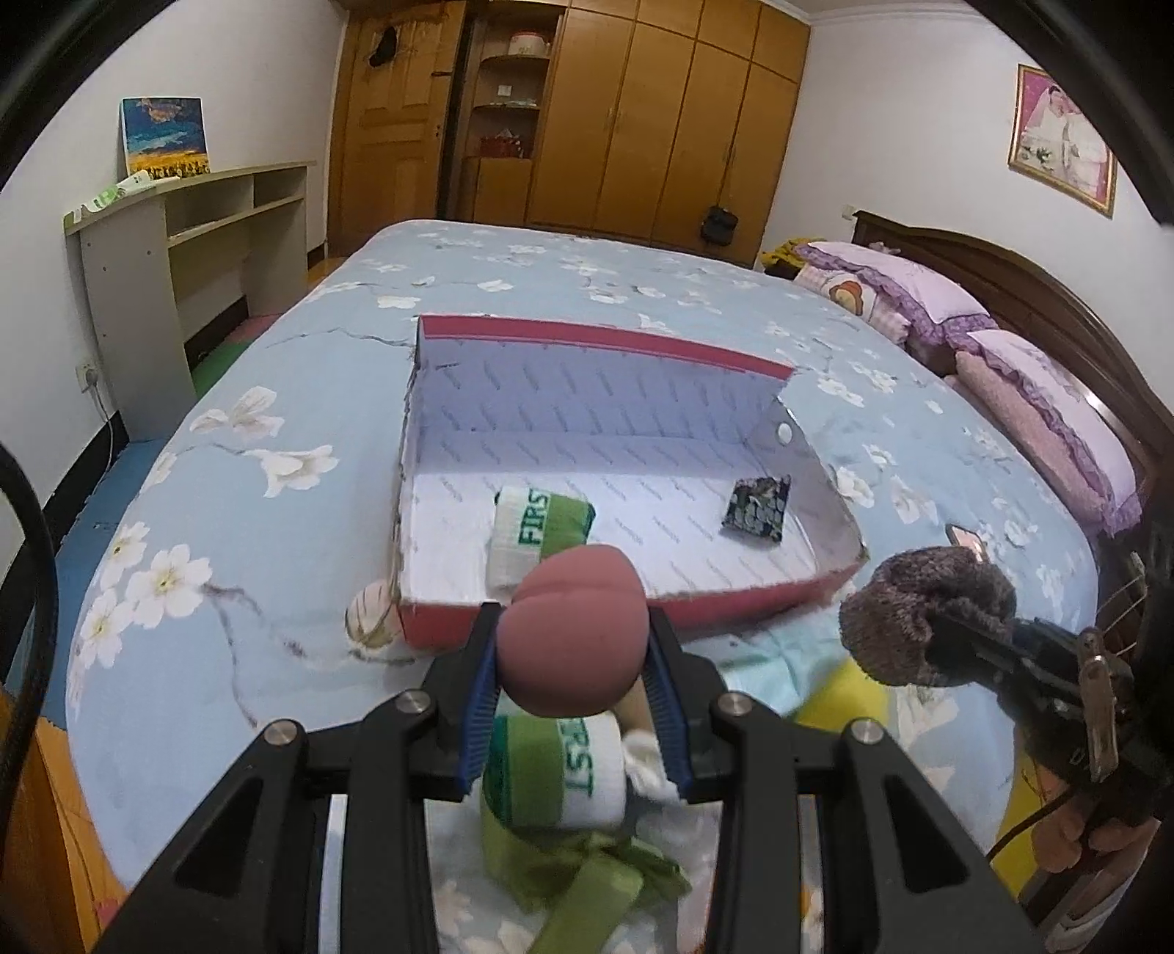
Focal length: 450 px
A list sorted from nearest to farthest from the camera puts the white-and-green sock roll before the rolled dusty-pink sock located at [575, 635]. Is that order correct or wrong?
wrong
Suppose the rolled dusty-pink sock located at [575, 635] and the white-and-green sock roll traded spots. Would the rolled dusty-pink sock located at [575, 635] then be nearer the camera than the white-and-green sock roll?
no
